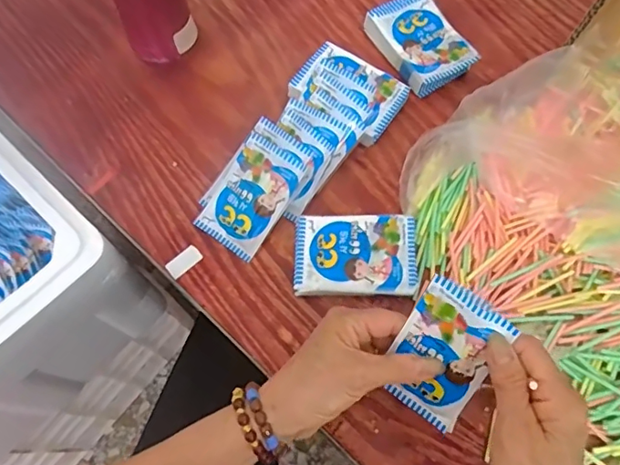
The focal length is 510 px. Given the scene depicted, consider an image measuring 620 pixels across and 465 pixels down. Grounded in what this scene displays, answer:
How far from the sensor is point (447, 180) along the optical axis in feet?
1.578

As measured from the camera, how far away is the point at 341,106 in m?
0.488

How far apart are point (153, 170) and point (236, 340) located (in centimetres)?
19.2

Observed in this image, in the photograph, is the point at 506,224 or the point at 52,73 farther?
the point at 52,73

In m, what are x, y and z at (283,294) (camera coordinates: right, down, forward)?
(-0.024, 0.057, 0.468)

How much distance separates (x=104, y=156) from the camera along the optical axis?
1.696 feet

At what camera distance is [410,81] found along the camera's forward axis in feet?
1.720

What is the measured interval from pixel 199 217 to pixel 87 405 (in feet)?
1.802

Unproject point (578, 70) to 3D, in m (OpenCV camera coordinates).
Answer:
(0.227, -0.137, 0.427)

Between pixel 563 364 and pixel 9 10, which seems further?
pixel 9 10

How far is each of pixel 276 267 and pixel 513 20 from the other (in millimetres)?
392

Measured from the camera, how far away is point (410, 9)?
0.549 m

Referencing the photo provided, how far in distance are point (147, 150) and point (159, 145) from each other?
13 mm

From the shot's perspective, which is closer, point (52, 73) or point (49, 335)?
point (49, 335)

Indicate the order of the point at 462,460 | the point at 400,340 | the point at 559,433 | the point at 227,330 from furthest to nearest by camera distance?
the point at 227,330 → the point at 462,460 → the point at 400,340 → the point at 559,433

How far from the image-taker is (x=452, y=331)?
341 mm

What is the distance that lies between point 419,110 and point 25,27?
1.467ft

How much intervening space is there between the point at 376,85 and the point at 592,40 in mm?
193

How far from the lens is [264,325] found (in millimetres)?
456

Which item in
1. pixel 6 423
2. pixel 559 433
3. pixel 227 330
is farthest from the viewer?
pixel 6 423

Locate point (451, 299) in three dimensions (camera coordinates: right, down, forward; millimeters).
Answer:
(95, 45, 340)

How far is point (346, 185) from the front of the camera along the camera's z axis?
501 mm

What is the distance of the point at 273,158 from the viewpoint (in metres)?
0.472
